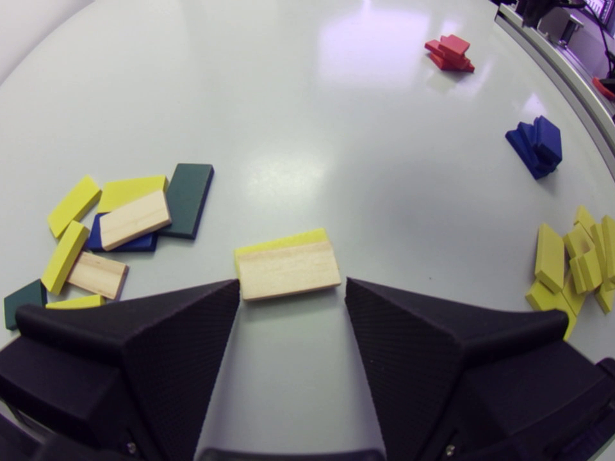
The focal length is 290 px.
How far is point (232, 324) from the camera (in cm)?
11.6
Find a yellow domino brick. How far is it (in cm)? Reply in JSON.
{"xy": [277, 241], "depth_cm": 12.4}
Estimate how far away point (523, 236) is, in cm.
12.9
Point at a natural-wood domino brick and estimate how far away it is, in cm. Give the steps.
Location: (287, 271)
Edges: (238, 279), (337, 263)
Span in the image = √((337 − 238)² + (279 − 263)²) = 100 px
True span ≈ 4.2 cm
Depth = focal length × true span / span in the image = 290 × 4.2 / 100 = 12.2 cm
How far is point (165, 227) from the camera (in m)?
0.13
